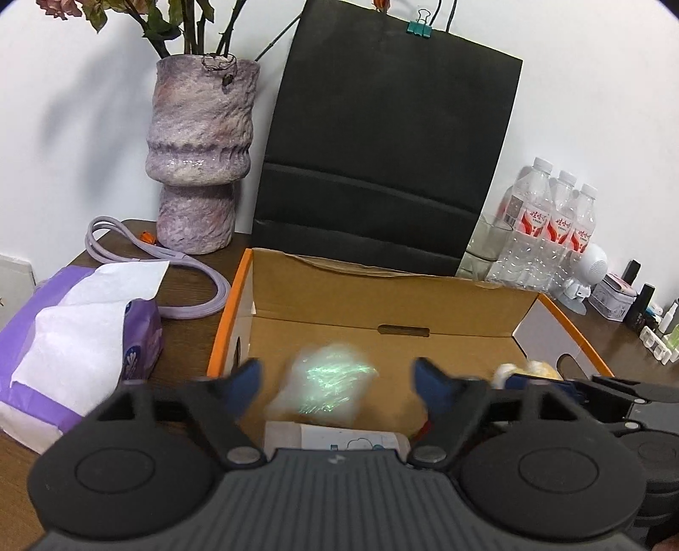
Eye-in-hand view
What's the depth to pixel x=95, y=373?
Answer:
The camera is 0.125 metres from pixel x=95, y=373.
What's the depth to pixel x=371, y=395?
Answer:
The camera is 0.246 metres from pixel x=371, y=395.
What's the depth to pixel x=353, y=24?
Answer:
The camera is 0.246 metres from pixel x=353, y=24.
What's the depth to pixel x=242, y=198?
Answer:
The camera is 0.425 metres from pixel x=242, y=198.
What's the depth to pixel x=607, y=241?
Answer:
The camera is 0.497 metres from pixel x=607, y=241.
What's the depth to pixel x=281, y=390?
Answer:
The camera is 0.232 metres from pixel x=281, y=390.
